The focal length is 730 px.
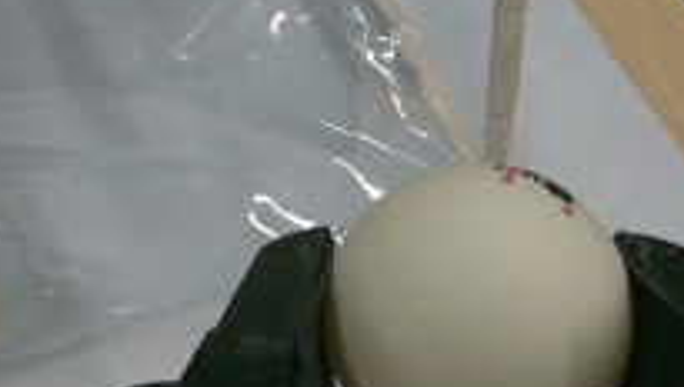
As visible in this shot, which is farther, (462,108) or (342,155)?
(462,108)

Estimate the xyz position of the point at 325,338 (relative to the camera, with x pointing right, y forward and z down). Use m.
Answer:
(-0.002, 0.087, 0.018)

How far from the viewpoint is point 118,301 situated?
279mm

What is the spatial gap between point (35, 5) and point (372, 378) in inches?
12.50

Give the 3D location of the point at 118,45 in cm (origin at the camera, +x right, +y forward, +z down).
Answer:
(-9.9, 34.2, -6.6)

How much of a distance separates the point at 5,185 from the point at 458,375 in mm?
266

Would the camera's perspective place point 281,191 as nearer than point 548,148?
Yes

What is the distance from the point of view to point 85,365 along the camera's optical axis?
266 millimetres

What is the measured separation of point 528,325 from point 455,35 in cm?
31.3

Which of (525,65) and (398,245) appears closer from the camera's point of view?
(398,245)

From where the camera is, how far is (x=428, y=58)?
360 mm

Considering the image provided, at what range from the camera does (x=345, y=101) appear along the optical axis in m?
0.34

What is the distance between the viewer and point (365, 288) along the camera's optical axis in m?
0.08

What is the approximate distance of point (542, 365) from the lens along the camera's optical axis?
7.6cm

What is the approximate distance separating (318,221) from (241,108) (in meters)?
0.07

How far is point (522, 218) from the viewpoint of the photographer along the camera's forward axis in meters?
0.08

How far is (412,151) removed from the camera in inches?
13.01

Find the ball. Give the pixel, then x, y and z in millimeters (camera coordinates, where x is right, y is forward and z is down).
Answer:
[482, 318], at (15, 76, 13)
